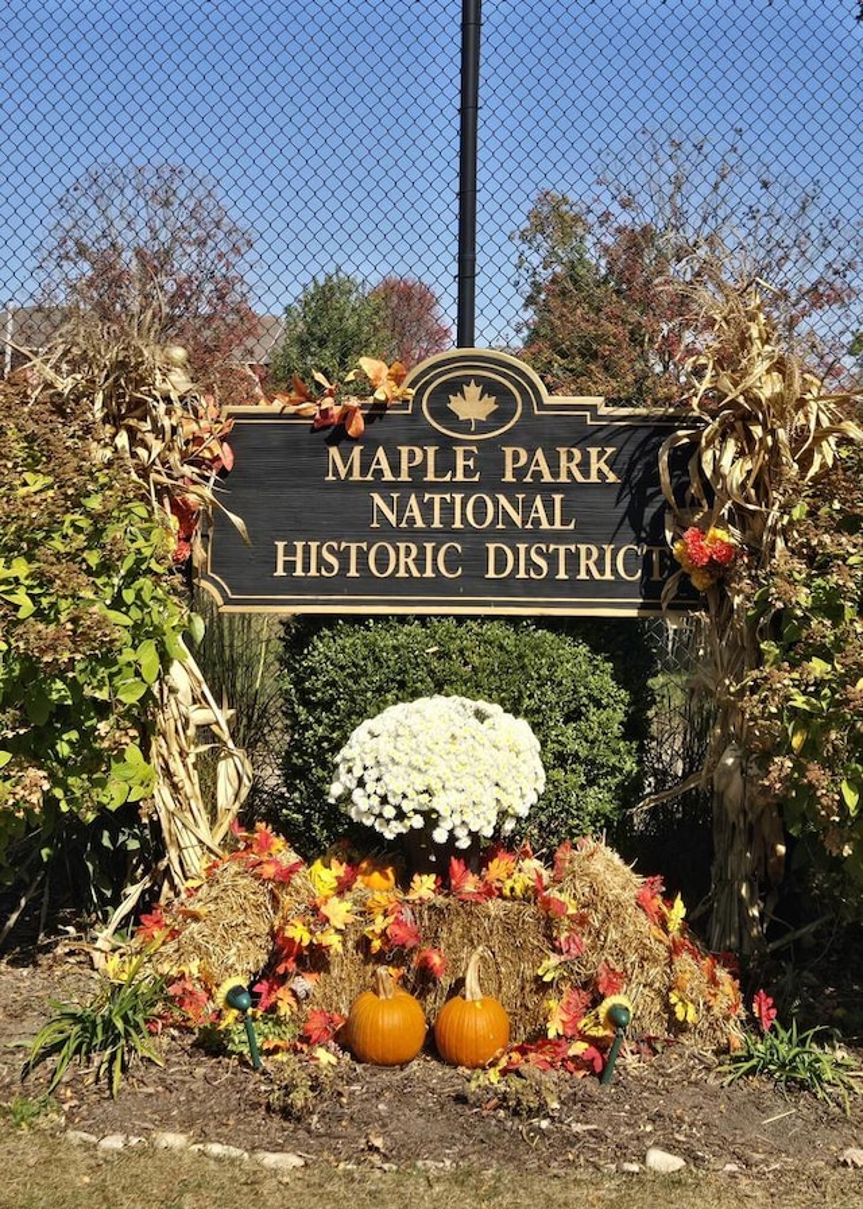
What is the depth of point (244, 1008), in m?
3.13
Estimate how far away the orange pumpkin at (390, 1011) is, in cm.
324.0
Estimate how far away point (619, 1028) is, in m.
3.09
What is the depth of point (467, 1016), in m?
3.24
